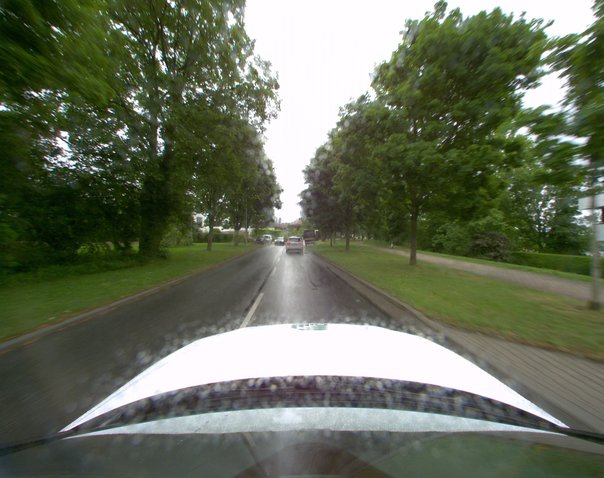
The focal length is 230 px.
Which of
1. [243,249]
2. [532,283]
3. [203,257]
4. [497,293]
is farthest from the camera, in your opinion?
[243,249]

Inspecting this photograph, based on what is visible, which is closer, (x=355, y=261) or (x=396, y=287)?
(x=396, y=287)

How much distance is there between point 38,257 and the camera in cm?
903

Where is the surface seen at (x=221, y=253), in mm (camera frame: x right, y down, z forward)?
(-7188, 1331, 19295)

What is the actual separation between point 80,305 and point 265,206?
28.6 m

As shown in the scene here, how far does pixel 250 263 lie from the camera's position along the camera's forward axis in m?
14.3

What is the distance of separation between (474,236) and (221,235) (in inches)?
1618

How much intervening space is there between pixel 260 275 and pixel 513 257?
30.1 m

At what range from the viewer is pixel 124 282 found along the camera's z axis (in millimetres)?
7059

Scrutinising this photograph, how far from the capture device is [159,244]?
1348 centimetres

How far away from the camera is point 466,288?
5868 mm

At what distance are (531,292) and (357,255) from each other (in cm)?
1094

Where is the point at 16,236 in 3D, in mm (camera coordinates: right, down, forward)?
(-8581, -36, 6701)

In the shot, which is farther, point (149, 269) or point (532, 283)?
point (149, 269)

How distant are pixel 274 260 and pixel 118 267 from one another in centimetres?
858

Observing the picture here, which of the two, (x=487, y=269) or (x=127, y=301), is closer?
(x=127, y=301)

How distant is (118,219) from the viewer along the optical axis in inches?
565

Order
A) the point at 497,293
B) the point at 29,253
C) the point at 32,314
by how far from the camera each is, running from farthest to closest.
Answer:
the point at 29,253 → the point at 497,293 → the point at 32,314

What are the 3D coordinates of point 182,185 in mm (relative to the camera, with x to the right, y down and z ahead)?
(-5725, -2382, 10450)

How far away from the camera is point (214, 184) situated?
1177 centimetres

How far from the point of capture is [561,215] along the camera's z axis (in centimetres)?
2663

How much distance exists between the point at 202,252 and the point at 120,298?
44.8 ft

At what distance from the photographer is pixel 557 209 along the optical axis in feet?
90.1
